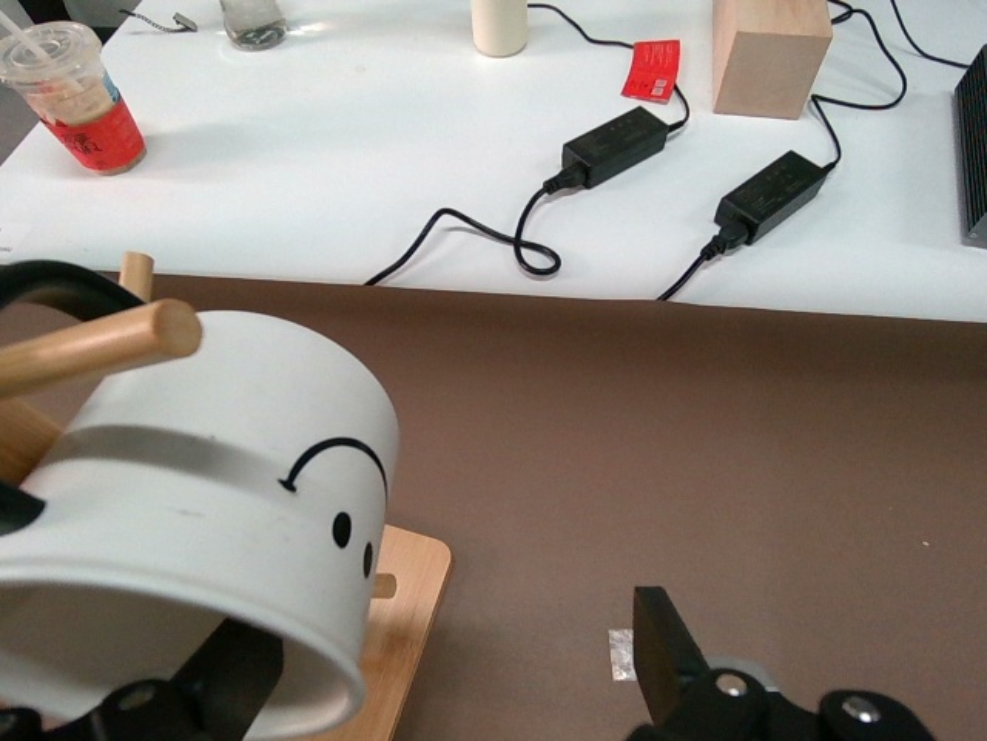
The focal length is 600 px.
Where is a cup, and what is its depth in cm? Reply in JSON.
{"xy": [255, 23], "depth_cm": 75.2}
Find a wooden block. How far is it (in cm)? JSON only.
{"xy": [768, 42], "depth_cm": 60.1}
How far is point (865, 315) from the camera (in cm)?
50.7
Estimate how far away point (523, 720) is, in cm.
35.2
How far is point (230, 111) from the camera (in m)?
0.695
